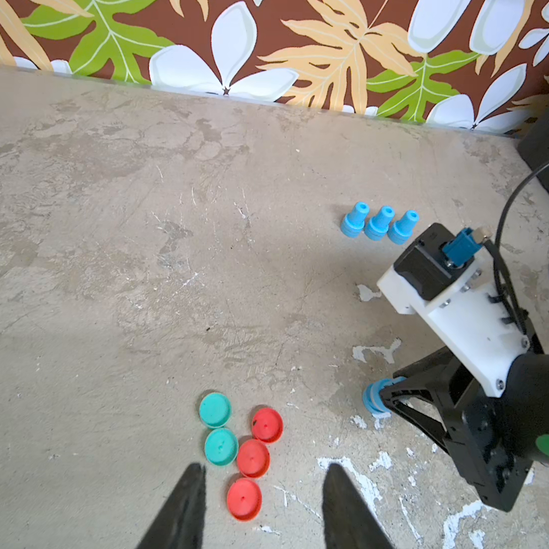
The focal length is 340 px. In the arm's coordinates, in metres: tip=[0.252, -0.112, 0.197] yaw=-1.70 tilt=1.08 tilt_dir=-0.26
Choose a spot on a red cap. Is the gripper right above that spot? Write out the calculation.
Red cap: at (242, 493)
Going straight down, the gripper lands at: (206, 517)
Error right in the picture ≈ 0.025 m
Error up in the picture ≈ 0.015 m
Picture right, in the arm's axes = (cos(yaw), sin(yaw)) = (cos(-1.70), sin(-1.70)) = (-0.129, -0.992)
Picture up, in the arm's axes = (-sin(yaw), cos(yaw)) = (0.992, -0.129)
Move = error right * picture right + error up * picture up = 0.025 * (-0.129, -0.992) + 0.015 * (0.992, -0.129) = (0.012, -0.027) m
New position = tip + move = (0.252, -0.112) + (0.012, -0.027) = (0.264, -0.139) m
Length of the move = sqrt(0.012^2 + (-0.027)^2) = 0.030 m
Lined up (within 0.02 m)? 0.030 >= 0.02, so no
